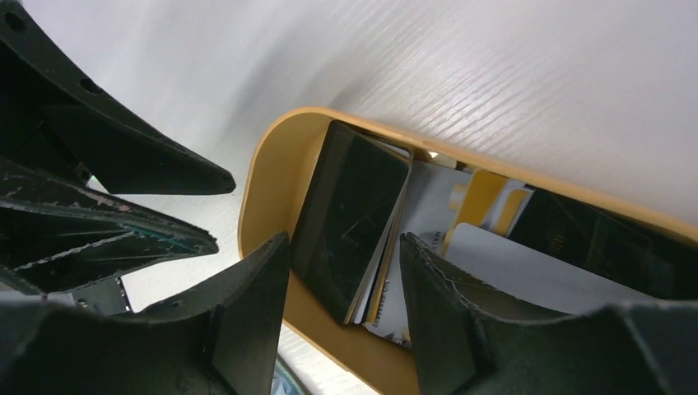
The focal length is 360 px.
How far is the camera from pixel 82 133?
0.166 metres

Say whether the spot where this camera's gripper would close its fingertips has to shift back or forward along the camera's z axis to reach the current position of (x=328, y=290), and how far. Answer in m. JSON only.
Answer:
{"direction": "forward", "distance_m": 0.028}

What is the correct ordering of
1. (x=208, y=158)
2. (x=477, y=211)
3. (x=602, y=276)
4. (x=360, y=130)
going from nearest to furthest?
(x=602, y=276) → (x=477, y=211) → (x=360, y=130) → (x=208, y=158)

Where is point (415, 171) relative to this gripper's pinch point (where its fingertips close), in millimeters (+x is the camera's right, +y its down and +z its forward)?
(31, -29, 6)

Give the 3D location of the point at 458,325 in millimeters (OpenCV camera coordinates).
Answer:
(22, 25, 69)

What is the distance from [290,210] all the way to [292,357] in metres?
0.101

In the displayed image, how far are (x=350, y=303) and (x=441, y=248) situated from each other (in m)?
0.051

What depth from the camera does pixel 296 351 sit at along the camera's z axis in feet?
0.743

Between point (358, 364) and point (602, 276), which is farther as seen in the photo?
point (358, 364)

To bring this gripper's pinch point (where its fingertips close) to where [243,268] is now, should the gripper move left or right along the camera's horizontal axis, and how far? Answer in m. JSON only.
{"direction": "left", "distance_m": 0.028}

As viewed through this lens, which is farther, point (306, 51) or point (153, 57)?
point (153, 57)

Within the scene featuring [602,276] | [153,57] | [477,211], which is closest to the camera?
[602,276]

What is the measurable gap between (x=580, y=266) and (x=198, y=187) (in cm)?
18.0

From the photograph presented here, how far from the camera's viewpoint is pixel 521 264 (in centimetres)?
12.7

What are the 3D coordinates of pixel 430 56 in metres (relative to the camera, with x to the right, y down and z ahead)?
(0.038, -0.066, 0.164)

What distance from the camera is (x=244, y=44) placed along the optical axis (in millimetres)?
232

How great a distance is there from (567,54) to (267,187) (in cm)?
14.3

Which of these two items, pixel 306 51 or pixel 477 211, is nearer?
pixel 477 211

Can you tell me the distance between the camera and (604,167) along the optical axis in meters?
0.131

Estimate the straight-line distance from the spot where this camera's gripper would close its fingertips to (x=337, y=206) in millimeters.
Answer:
26

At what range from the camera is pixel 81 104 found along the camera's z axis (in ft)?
0.513

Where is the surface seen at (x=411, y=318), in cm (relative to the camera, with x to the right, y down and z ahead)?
(2.2, 4.0, 12.0)

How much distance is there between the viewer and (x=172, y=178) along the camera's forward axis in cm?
19.0

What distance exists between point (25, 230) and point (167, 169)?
2.45 inches

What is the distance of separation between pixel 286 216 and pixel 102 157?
0.096m

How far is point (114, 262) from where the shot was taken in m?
0.169

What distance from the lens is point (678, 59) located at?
0.118 m
